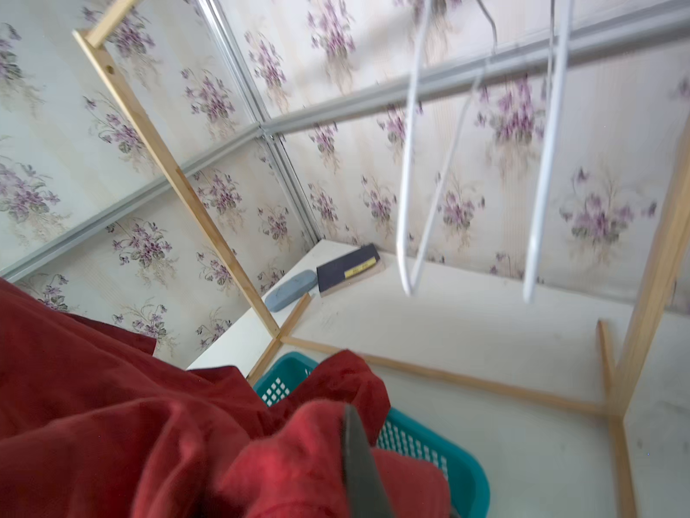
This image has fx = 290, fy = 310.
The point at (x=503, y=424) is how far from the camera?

~16.5 inches

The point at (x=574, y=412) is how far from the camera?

~15.8 inches

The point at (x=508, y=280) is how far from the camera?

~23.9 inches

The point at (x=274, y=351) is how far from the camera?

~26.6 inches

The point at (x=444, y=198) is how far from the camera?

~25.4 inches

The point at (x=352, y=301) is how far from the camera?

~28.4 inches

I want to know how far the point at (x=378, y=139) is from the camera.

~26.2 inches

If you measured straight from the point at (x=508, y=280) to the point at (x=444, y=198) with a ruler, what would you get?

~8.1 inches

